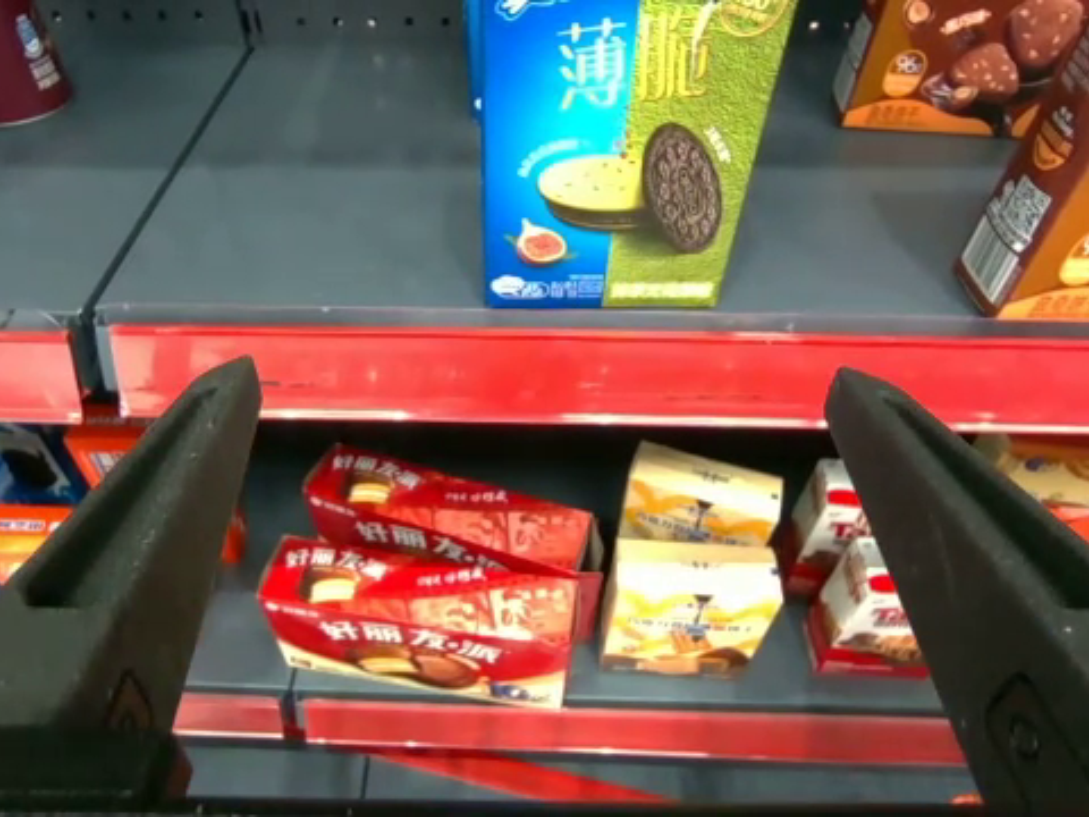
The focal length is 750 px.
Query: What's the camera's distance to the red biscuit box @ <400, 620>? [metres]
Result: 0.540 metres
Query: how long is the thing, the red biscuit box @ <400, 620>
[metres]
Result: 0.229 metres
